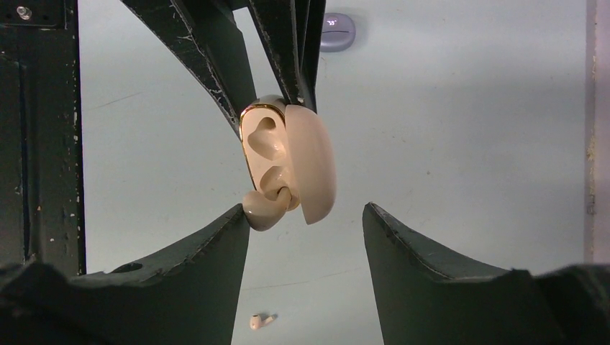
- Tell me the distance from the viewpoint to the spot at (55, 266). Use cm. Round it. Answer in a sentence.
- The spot at (55, 266) sits about 38cm away.
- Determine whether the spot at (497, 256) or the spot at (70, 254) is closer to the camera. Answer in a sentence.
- The spot at (70, 254) is in front.
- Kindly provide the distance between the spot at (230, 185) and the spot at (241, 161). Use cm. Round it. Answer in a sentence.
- They're about 3cm apart.
